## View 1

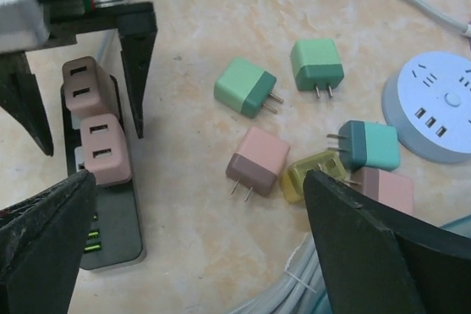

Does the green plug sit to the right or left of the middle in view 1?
Right.

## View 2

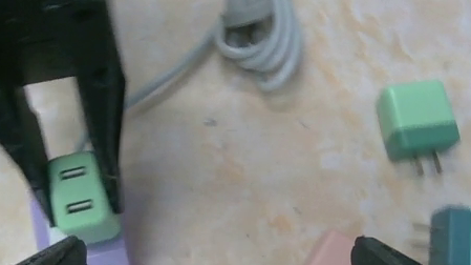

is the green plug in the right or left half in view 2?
Left.

